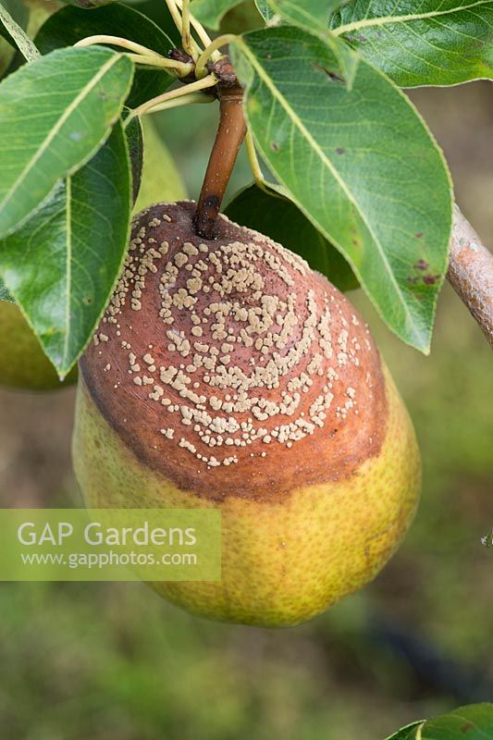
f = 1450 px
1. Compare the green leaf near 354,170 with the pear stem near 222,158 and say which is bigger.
The green leaf is physically larger.
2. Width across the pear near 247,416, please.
7.2 cm, roughly.
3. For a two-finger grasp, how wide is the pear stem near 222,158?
It's about 0.5 cm across.
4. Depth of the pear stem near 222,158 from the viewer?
31.4 cm from the camera.
